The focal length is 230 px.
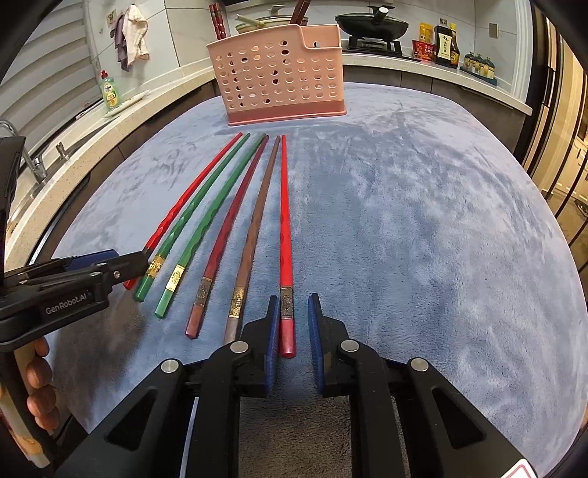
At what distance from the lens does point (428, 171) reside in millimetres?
184

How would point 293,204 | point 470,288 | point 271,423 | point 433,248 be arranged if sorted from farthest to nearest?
point 293,204 → point 433,248 → point 470,288 → point 271,423

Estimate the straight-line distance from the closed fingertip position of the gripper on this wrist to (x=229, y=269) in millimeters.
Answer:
52

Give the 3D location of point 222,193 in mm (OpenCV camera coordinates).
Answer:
(-66, -48, 194)

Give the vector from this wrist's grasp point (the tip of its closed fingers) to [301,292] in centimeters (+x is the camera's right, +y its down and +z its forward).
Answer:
(0.2, -1.1, 0.1)

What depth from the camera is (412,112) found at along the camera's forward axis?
286mm

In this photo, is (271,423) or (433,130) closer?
(271,423)

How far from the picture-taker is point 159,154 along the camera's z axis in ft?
0.981

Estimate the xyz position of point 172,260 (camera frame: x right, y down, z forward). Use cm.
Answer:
(-9.4, 1.0, 15.7)

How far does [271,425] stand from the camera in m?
0.085

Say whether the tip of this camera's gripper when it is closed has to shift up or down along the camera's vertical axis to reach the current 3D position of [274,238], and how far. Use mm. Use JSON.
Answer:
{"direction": "up", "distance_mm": 43}

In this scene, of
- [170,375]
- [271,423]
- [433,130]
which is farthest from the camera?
[433,130]

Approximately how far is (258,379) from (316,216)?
0.122m

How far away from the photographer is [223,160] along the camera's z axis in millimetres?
239

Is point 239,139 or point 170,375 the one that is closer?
point 170,375

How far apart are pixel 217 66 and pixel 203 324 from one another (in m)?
0.328

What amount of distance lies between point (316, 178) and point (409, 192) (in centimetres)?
8.1

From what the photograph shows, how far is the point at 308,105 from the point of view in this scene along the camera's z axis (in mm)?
278

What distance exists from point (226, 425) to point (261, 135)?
0.944 feet

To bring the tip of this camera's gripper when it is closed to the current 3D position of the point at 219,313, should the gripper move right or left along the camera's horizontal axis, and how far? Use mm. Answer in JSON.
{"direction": "left", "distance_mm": 46}

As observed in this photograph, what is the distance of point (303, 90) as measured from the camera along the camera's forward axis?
0.849 feet

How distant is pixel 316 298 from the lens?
11.6 centimetres

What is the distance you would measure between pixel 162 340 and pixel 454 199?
246 mm

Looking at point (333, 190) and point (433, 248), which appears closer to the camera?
point (433, 248)

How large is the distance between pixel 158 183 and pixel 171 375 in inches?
9.80

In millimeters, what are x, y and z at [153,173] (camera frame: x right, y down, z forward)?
(-194, -101, 257)

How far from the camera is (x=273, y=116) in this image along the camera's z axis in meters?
0.295
